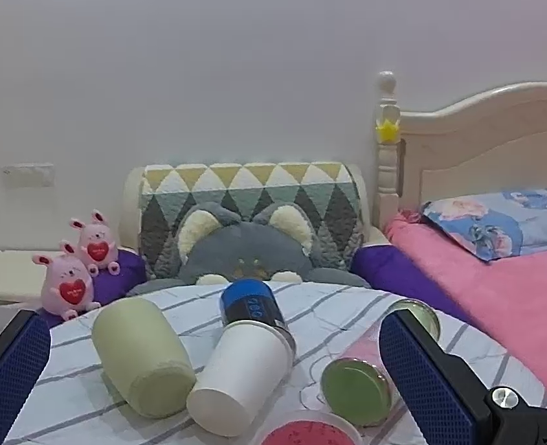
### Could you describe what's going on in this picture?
A gripper with two dark pads reaches over a white tabletop with grey lines, where several colourful cup-like containers are lying or standing. Behind it are a chair with a triangle-patterned quilted back, a grey plush toy and two pink rabbit figures. A bed with pink bedding and a floral pillow is on the right.

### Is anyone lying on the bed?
No, nobody is visible on it.

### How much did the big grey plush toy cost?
I can't tell its price from the photo.

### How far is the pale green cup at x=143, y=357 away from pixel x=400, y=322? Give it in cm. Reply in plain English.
The distance from the pale green cup at x=143, y=357 to pixel x=400, y=322 is 25 cm.

